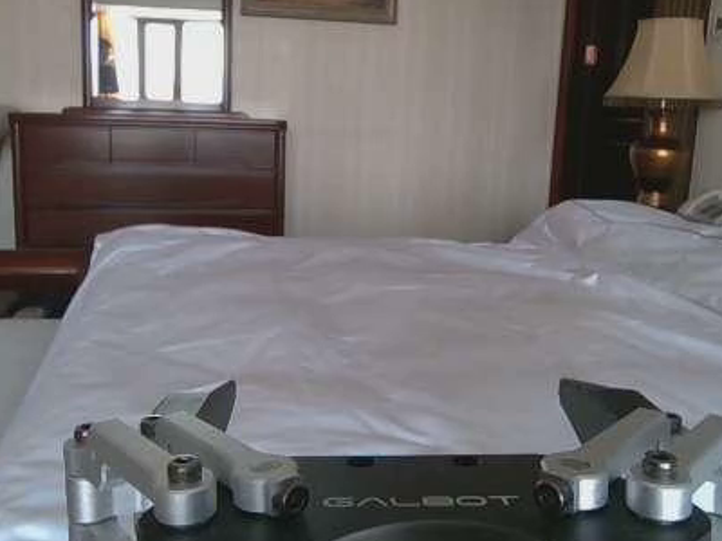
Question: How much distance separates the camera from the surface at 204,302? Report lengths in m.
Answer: 1.14

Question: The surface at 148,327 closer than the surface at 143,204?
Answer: yep

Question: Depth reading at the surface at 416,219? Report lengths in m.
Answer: 3.87

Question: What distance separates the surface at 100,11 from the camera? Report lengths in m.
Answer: 3.27

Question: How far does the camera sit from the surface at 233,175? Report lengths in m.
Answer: 3.16

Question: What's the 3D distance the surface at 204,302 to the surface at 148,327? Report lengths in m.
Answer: 0.13

